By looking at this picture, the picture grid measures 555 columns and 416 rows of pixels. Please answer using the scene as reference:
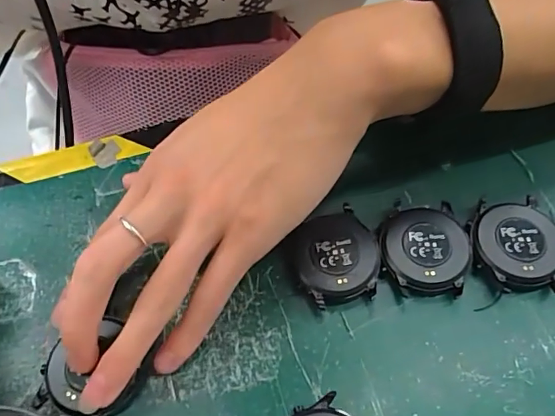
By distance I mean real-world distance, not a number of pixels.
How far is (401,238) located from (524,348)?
7.5 centimetres

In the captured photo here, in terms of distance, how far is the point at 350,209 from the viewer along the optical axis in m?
0.25

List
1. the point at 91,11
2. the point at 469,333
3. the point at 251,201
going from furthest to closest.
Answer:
the point at 91,11 > the point at 469,333 > the point at 251,201

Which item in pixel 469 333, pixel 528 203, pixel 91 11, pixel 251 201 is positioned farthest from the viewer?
pixel 91 11

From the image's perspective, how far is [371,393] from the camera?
21.3cm

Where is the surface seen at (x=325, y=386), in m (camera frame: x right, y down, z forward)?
(0.022, 0.082, 0.216)

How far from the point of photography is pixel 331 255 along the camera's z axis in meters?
0.24

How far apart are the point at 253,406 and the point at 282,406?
0.044ft

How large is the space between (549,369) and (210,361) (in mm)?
156

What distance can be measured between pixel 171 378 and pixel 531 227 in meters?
0.19

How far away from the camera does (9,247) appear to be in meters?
0.26

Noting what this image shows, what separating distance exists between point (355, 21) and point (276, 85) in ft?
0.15

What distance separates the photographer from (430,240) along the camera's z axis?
0.783 feet

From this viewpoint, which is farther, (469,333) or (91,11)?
(91,11)

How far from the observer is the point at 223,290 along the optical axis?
0.687 ft

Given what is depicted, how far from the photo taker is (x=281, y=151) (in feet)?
0.66

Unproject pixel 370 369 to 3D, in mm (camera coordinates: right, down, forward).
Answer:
(43, 75, 220)

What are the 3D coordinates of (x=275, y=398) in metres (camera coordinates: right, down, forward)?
(-0.001, 0.087, 0.215)

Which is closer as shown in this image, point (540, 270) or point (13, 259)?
point (540, 270)

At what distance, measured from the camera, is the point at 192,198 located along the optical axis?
203 millimetres

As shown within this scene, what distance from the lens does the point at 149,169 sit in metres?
0.23

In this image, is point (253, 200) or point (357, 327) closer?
point (253, 200)
